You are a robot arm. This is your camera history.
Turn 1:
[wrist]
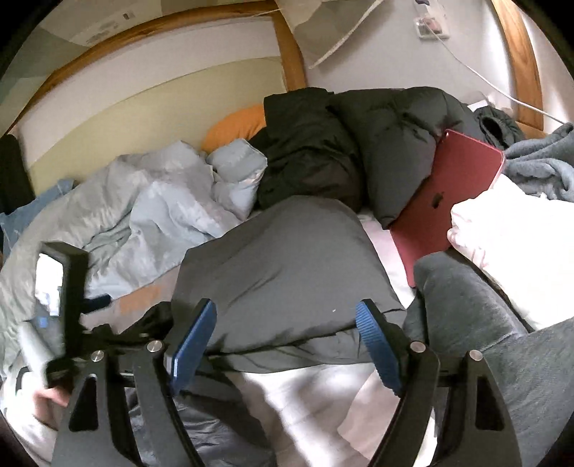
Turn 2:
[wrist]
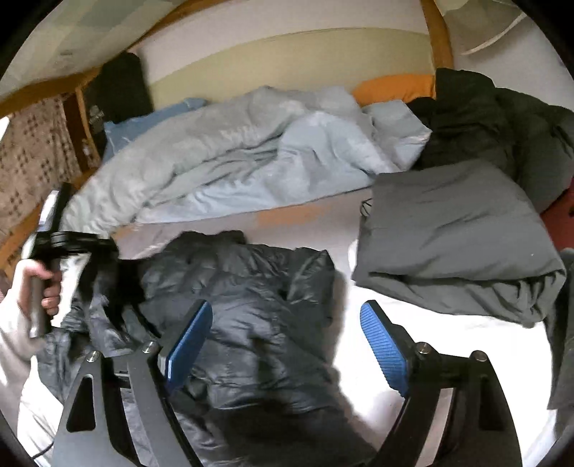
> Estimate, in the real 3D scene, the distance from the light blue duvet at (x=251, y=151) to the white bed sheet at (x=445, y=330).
67 centimeters
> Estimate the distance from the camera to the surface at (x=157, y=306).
26 centimeters
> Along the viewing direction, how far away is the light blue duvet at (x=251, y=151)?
65 centimeters
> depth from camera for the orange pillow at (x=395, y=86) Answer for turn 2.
61 centimeters
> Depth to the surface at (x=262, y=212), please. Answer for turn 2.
48 centimeters
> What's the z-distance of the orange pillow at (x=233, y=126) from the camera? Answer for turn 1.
76 centimeters
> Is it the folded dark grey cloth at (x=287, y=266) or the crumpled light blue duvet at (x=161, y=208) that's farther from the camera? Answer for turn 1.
the crumpled light blue duvet
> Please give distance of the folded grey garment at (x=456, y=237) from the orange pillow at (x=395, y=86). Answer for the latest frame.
77 centimeters
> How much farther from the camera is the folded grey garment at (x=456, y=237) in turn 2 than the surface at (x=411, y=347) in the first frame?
11 centimeters
